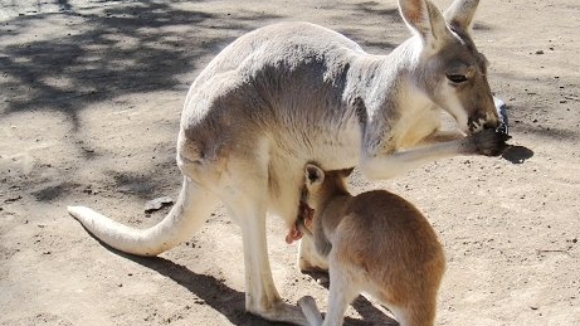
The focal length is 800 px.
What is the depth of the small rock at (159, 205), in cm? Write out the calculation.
Endpoints: (143, 210), (173, 198)
Actual size ≈ 16.8 cm
Size in the image = √((173 − 143)² + (210 − 198)²) = 32 px
Distance = focal length × actual size / size in the image = 800 × 16.8 / 32 = 420.0 cm
